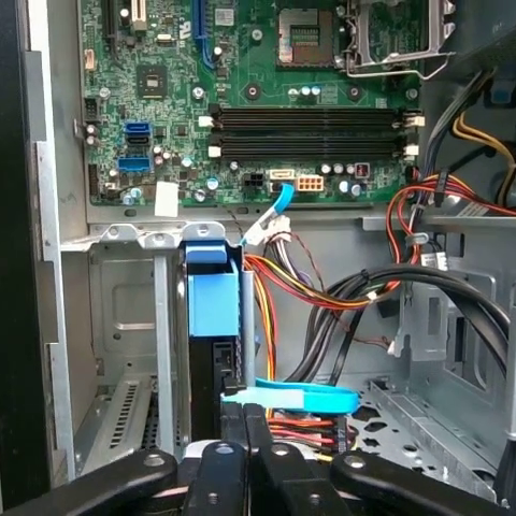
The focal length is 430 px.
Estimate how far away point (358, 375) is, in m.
0.36
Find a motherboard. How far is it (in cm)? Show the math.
Pixel: (225, 99)
Edge pixels: (85, 103), (417, 103)
Size in pixels = 417 - 85 = 332 px
True size ~ 24.9 cm
Depth = focal length * true size / size in pixels = 430 * 24.9 / 332 = 32.2 cm
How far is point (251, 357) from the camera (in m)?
0.20
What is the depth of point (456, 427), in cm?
28.8
